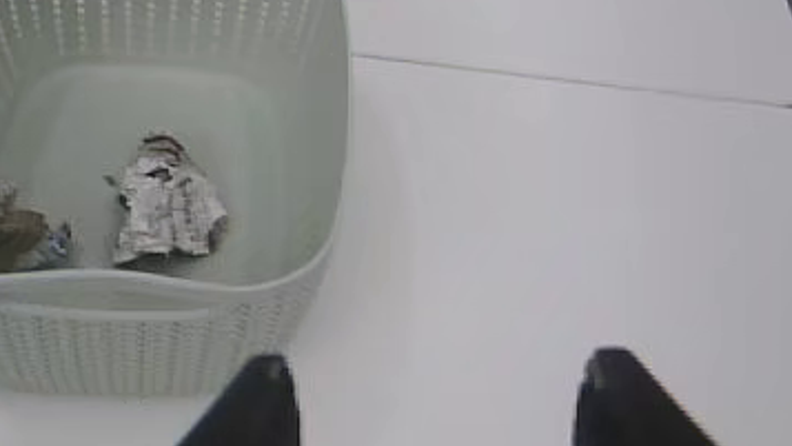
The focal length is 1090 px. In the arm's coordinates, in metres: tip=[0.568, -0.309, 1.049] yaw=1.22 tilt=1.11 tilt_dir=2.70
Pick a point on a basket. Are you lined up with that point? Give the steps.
Basket: pixel (76, 32)
Spot straight below the gripper: below the image
Offset right in the image ≈ -0.108 m
Offset up in the image ≈ 0.313 m
Image right, in the arm's axes = (cos(yaw), sin(yaw)) = (cos(1.22), sin(1.22)) = (0.344, 0.939)
Image up, in the arm's axes = (-sin(yaw), cos(yaw)) = (-0.939, 0.344)
Move = offset right × image right + offset up × image up = -0.108 × (0.344, 0.939) + 0.313 × (-0.939, 0.344) = (-0.331, 0.006) m
Goal = tip + move = (0.568, -0.309) + (-0.331, 0.006) = (0.237, -0.303) m
Length of the move = √((-0.331)² + 0.006²) = 0.331 m
Lined up (within 0.02 m)? 0.331 ≥ 0.02, so no
